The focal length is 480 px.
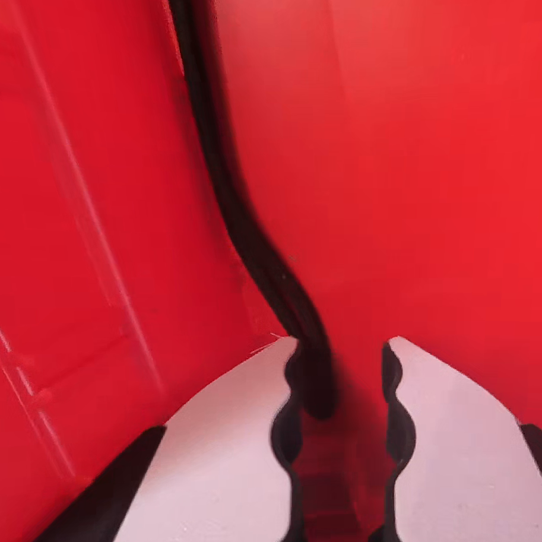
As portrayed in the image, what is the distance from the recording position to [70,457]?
85mm

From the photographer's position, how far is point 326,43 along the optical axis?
13.3 cm

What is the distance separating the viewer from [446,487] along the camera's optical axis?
0.231 feet

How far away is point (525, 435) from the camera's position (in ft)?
0.261

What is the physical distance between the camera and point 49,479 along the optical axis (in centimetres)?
8.0

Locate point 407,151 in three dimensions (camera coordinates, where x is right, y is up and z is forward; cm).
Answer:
(3.7, 2.9, 13.1)

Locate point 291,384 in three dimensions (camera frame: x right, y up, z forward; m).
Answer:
(0.005, -0.026, 0.104)

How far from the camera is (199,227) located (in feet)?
0.449

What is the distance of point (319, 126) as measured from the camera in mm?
137

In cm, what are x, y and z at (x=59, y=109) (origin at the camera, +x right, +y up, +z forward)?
(-3.6, 2.6, 10.2)

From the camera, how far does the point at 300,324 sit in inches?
5.77

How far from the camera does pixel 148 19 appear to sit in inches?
5.25
